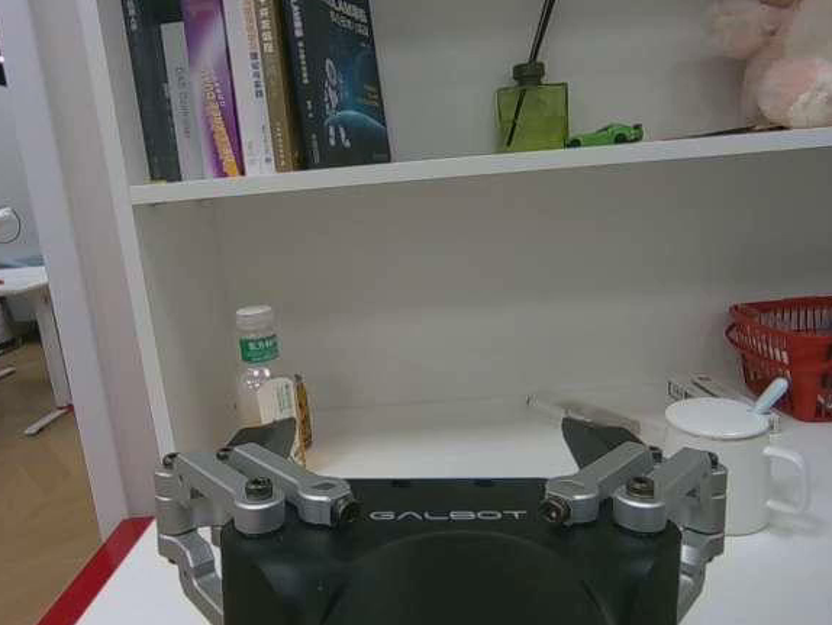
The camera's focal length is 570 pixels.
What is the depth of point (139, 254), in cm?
57.9
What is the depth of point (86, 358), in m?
0.856
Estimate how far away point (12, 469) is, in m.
2.504
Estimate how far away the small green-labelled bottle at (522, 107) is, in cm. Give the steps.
Physical size ≈ 8.9 cm
Opposite edges: (497, 107), (567, 107)
Apparent size = 567 - 497 = 70 px
Depth = focal length × physical size / apparent size = 570 × 8.9 / 70 = 72.5 cm
